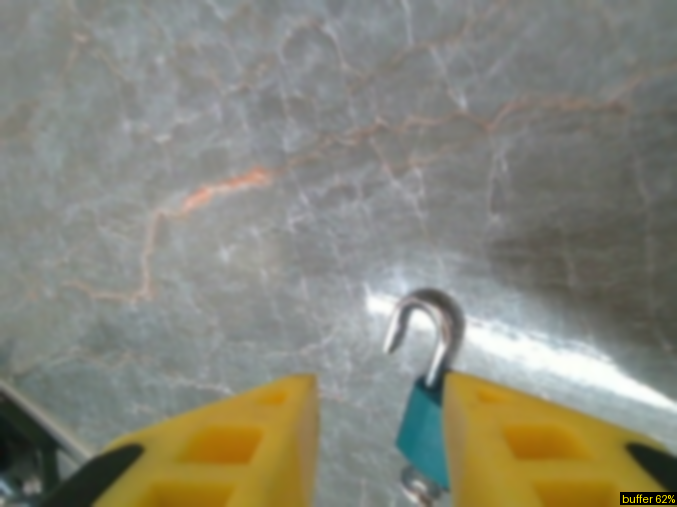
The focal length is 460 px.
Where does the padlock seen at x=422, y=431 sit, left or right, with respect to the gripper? right
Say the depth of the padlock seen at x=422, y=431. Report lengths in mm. roughly 129 millimetres
